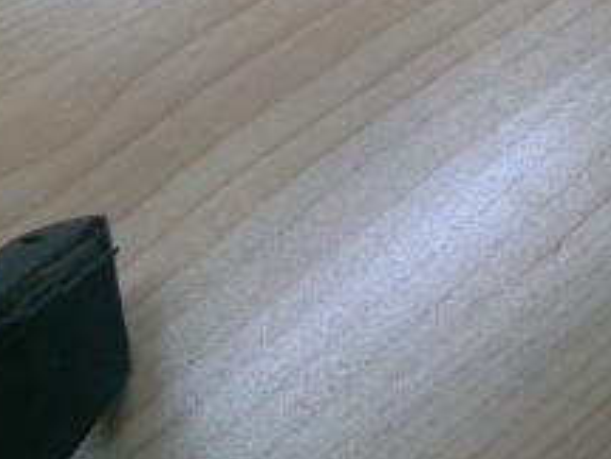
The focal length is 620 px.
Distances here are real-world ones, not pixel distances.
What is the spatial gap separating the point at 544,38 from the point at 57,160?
0.096 m

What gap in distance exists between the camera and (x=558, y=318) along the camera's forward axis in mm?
96

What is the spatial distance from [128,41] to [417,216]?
0.068 m

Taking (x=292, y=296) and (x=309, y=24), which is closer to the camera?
(x=292, y=296)

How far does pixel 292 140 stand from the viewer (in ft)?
0.376

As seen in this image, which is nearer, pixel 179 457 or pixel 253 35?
pixel 179 457

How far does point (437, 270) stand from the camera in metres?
0.101

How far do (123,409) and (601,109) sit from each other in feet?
0.325

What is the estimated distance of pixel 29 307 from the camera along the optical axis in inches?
2.69

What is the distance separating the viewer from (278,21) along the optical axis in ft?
0.416

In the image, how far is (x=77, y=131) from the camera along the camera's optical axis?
119 millimetres

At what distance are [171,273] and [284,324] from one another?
0.83 inches

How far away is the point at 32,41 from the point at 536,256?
105 millimetres

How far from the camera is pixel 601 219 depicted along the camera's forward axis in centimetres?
10.3

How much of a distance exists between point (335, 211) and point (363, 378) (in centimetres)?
3.0

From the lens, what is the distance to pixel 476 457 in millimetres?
88

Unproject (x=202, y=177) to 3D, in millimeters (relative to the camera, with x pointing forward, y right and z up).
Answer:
(113, -18, 9)

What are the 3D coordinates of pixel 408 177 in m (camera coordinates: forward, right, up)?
(0.109, 0.019, 0.009)

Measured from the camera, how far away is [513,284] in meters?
0.099

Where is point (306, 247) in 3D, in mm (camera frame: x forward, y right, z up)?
(105, 1, -3)

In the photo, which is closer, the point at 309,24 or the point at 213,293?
the point at 213,293
